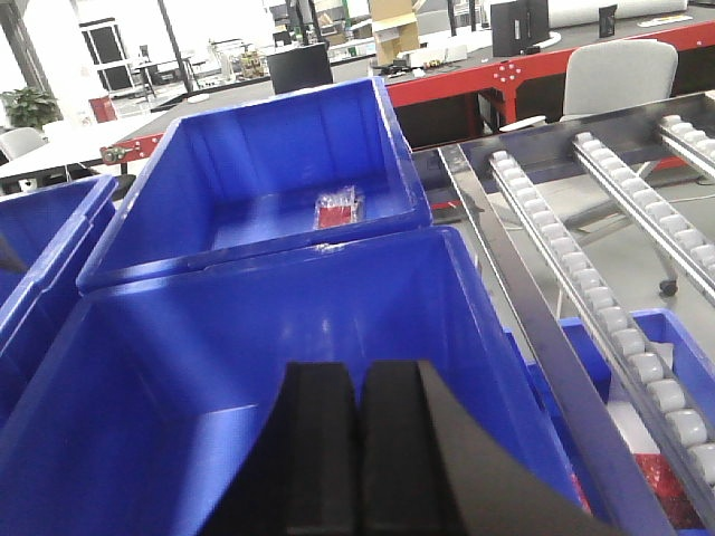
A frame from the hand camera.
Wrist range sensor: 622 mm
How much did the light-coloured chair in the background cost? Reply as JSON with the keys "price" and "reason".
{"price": null, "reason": "The photo doesn't show what the chair cost."}
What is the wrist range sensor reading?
622 mm
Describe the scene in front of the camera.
Several deep blue bins stand close together, and one of the bins holds a small red and clear packet. To the right are metal rails lined with pale rollers, with more blue bins below them. Behind is a bright workspace with desks, a light-coloured chair and various pieces of equipment.
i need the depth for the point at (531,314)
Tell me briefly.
60.1 centimeters, roughly.
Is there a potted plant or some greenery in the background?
Yes, at the far left.
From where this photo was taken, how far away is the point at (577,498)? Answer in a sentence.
I'd estimate 27.5 centimeters.
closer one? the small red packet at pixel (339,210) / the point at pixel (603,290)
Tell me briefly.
Closer: the point at pixel (603,290)
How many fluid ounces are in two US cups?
16 US fluid ounces
